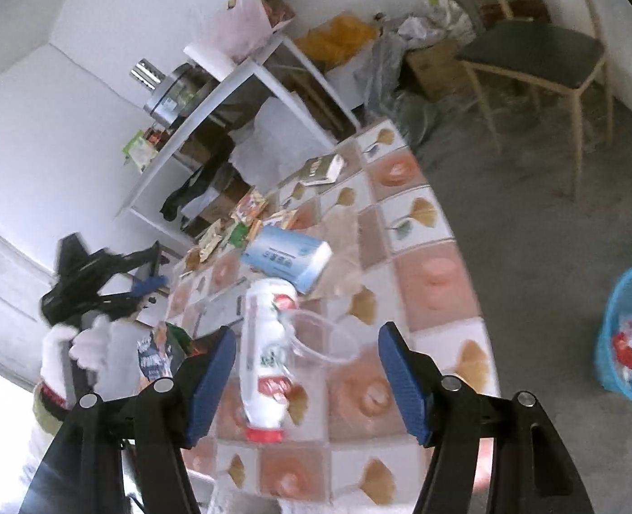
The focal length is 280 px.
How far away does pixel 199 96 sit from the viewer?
2.508 feet

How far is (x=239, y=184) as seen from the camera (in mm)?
1513

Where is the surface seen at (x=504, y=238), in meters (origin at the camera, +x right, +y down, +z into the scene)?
(0.552, -0.056, 0.680)

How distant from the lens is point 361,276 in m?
0.335

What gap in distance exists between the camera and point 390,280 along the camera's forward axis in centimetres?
30.5

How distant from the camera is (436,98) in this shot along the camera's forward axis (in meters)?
1.166

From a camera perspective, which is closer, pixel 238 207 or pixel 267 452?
pixel 267 452

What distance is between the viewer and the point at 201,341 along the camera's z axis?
16.93 inches

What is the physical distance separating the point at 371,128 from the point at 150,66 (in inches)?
41.14

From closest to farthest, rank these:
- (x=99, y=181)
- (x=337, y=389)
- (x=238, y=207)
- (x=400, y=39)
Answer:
(x=337, y=389), (x=238, y=207), (x=400, y=39), (x=99, y=181)

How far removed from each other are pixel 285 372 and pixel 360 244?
0.188 meters

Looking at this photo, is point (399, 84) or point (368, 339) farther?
point (399, 84)

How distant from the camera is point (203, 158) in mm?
1855

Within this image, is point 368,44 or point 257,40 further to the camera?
point 368,44

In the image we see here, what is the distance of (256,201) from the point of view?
1.967ft

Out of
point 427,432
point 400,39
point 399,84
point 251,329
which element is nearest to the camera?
point 427,432

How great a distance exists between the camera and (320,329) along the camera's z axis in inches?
13.06

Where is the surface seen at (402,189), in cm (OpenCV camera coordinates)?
(12.2, -9.4, 36.8)

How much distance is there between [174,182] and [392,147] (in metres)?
1.839

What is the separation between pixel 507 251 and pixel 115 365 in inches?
90.64

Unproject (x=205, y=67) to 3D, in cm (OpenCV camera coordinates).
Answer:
(-33.5, -58.9, 66.2)

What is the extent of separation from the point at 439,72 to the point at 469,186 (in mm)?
699

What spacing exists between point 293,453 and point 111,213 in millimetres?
2207
